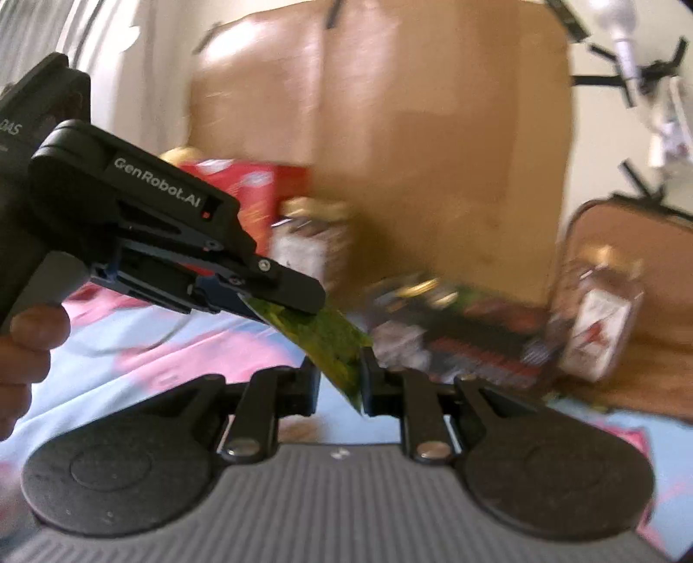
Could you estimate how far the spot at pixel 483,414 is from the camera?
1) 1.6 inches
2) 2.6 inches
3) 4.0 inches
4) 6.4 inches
2

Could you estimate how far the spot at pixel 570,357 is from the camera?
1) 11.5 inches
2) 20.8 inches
1

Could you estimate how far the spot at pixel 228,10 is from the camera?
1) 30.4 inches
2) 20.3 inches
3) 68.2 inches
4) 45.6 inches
2

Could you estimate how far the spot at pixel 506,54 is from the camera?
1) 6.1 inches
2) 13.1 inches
2

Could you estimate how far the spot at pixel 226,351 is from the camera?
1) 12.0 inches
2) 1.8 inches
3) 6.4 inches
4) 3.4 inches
1

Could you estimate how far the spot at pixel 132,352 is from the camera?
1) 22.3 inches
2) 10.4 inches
2

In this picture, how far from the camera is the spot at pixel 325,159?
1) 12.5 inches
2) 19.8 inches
2

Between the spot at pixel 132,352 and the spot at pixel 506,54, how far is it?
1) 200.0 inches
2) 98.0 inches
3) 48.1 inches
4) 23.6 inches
4

